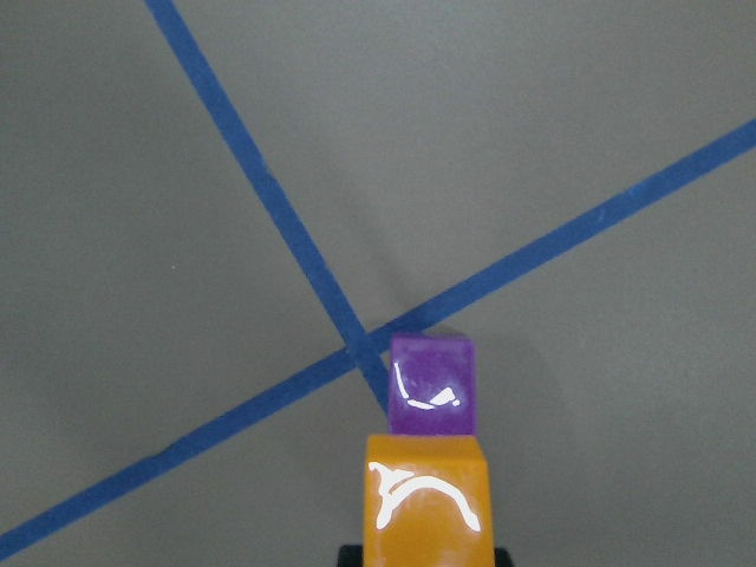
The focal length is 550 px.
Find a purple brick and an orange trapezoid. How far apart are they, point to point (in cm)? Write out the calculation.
Purple brick: at (434, 383), depth ~ 19.5 cm
Orange trapezoid: at (425, 497), depth ~ 14.1 cm
Difference in the image plane ~ 2.1 cm
Depth difference = 19.5 - 14.1 = 5.4 cm
Straight-line distance = sqrt(difference in the image plane**2 + depth difference**2) = sqrt(2.1**2 + 5.4**2) = 5.8 cm
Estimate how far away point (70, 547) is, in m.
0.23
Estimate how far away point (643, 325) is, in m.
0.22
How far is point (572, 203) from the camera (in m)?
0.22
